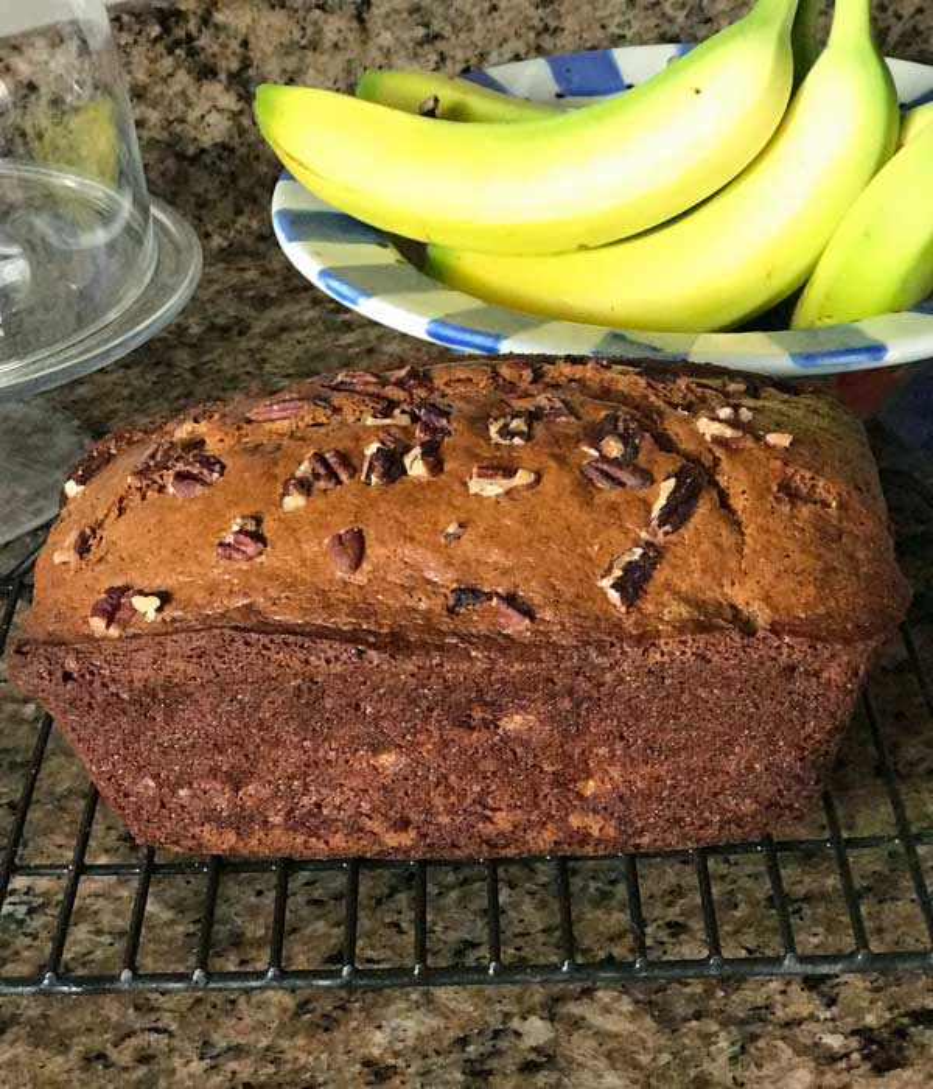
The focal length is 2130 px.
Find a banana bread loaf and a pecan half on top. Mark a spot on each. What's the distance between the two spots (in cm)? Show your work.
Banana bread loaf: at (465, 613), depth ~ 51.4 cm
Pecan half on top: at (123, 610), depth ~ 52.2 cm
Gap across the image ~ 8.4 cm
Depth gap = 52.2 - 51.4 = 0.8 cm
Straight-line distance = sqrt(gap across the image**2 + depth gap**2) = sqrt(8.4**2 + 0.8**2) = 8.4 cm
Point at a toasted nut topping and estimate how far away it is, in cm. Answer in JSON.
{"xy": [677, 498], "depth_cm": 52.3}
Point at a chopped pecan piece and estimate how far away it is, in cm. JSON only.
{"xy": [282, 408], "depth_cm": 55.9}
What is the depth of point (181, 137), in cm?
80.5
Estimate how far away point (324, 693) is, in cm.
52.0
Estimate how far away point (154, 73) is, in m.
0.785
